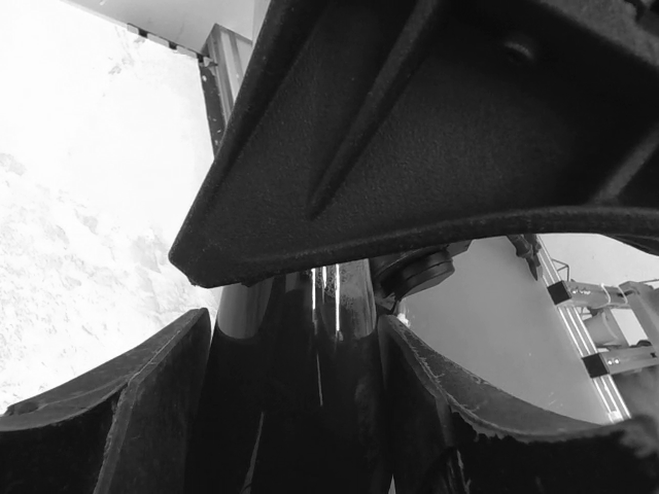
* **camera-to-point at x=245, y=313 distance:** 10.6 cm.
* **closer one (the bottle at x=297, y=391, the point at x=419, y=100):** The point at x=419, y=100.
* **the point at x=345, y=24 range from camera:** 8.0 cm.
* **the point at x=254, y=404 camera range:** 10.1 cm.
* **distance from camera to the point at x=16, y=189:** 25.4 cm.
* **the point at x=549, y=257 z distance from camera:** 70.5 cm.
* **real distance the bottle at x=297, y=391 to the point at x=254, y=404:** 1.0 cm.
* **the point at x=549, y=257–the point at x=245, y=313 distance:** 70.1 cm.
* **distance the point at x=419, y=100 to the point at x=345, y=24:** 1.9 cm.
